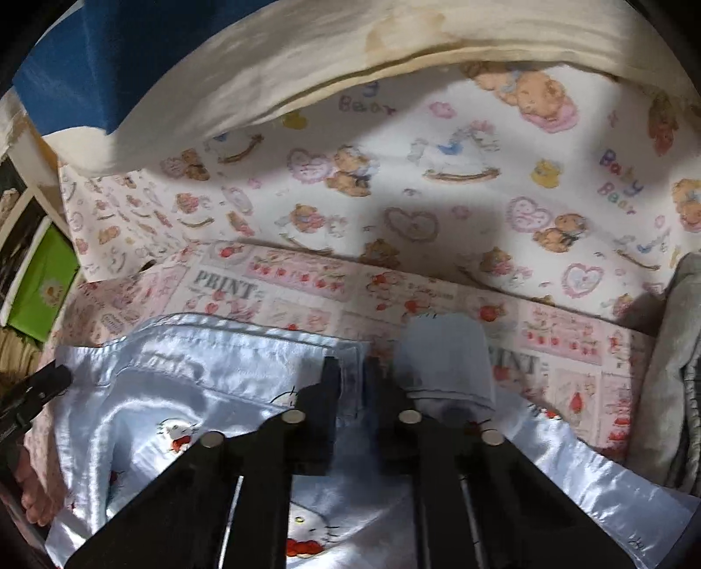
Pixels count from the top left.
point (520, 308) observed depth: 0.139m
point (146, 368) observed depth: 0.127m
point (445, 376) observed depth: 0.096m
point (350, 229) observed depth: 0.178m
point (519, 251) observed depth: 0.141m
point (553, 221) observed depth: 0.113m
